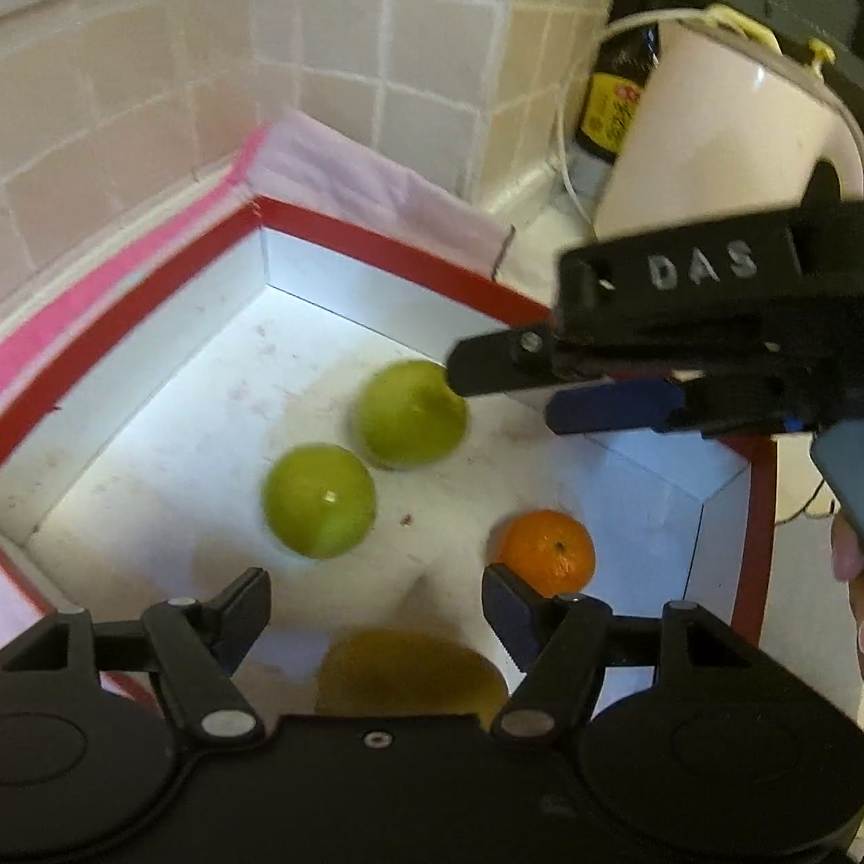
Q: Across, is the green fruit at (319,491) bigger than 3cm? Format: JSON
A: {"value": true}
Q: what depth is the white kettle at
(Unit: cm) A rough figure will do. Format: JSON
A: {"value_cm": 23}
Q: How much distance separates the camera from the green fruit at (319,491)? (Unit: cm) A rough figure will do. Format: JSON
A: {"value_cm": 19}
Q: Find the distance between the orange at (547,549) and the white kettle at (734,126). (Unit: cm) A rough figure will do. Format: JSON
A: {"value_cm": 32}
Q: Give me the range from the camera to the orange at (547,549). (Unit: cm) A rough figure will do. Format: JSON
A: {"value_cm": 20}
